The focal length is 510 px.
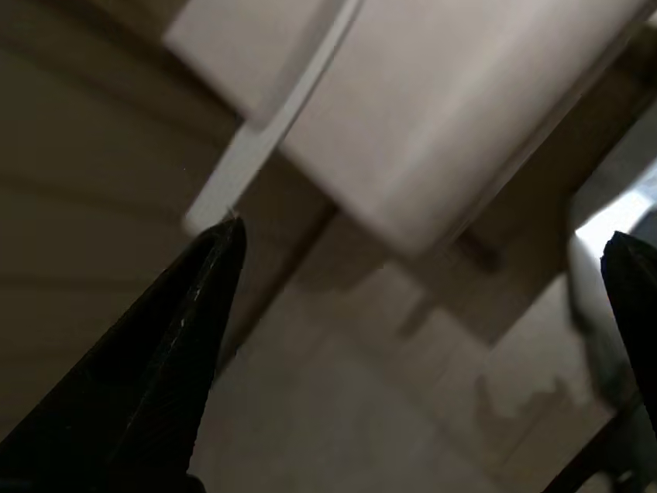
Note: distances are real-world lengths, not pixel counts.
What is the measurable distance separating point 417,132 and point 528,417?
81.2 centimetres

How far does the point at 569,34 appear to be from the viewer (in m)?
0.23

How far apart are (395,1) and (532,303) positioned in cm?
76.5

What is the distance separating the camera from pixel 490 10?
0.24 m

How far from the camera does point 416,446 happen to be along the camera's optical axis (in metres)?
0.97

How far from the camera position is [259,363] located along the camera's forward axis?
111.9 centimetres

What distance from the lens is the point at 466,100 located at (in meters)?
0.24

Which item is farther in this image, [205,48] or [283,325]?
[283,325]

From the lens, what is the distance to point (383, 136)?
10.16 inches

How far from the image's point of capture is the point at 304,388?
1.08 metres

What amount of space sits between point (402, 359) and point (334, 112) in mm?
799

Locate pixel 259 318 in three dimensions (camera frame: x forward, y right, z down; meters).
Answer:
(1.109, -0.144, 0.157)

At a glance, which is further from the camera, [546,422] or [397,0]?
[546,422]

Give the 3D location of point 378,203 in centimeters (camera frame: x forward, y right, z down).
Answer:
(25.7, 2.6, -2.2)

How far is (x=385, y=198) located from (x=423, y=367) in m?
0.79

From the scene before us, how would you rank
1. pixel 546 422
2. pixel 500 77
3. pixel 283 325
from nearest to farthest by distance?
pixel 500 77
pixel 546 422
pixel 283 325

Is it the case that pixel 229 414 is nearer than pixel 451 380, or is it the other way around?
pixel 451 380

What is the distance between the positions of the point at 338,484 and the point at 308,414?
0.15 metres

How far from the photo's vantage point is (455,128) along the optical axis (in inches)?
9.72

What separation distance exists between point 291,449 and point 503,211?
26.14 inches

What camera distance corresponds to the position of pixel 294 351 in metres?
1.09

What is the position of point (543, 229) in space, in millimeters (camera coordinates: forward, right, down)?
(899, 400, -32)

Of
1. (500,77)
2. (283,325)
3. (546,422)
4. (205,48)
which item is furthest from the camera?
(283,325)
